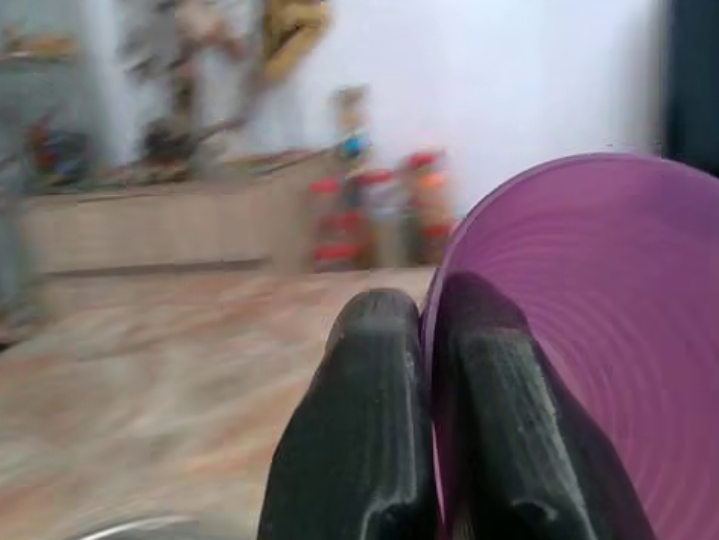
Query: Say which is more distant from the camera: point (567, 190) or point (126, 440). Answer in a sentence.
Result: Point (126, 440) is the farther one.
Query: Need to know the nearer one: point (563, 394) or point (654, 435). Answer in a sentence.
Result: The nearer one is point (563, 394).
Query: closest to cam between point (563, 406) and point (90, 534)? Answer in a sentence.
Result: It's point (563, 406).
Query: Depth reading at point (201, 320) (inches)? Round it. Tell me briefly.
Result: 33 inches or so.
